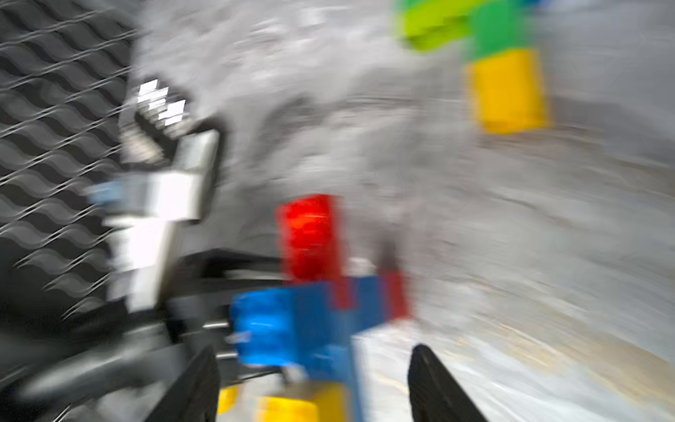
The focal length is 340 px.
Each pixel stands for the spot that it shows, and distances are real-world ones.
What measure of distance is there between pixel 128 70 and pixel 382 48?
64.2 centimetres

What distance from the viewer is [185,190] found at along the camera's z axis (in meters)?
0.220

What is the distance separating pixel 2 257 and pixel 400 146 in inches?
10.84

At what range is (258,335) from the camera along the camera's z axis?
0.183 m

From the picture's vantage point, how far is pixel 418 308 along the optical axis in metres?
0.266

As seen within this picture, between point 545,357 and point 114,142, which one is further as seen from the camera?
point 114,142

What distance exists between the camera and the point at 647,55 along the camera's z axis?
7.73 inches

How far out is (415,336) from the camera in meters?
0.266

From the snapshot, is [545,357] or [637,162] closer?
[637,162]

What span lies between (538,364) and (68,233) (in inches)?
28.24

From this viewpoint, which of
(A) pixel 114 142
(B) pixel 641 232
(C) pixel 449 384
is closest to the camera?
(C) pixel 449 384

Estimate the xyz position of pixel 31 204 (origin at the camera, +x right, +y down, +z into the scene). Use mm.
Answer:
(-529, -11, 551)

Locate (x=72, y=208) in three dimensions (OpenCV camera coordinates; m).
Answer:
(-0.493, -0.005, 0.598)

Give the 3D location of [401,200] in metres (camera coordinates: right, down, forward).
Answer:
(0.051, -0.009, 0.278)

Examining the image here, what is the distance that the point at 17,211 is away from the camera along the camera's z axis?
53.7cm

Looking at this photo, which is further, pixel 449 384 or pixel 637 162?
pixel 637 162

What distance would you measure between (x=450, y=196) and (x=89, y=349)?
266mm

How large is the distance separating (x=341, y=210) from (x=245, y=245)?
136 mm

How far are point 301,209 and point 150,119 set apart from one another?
431 mm

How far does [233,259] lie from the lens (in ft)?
0.889

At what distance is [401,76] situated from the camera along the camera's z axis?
28.4 centimetres

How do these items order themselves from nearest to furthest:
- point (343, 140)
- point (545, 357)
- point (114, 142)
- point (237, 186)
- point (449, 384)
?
1. point (449, 384)
2. point (545, 357)
3. point (343, 140)
4. point (237, 186)
5. point (114, 142)

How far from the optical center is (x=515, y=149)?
23.3 cm
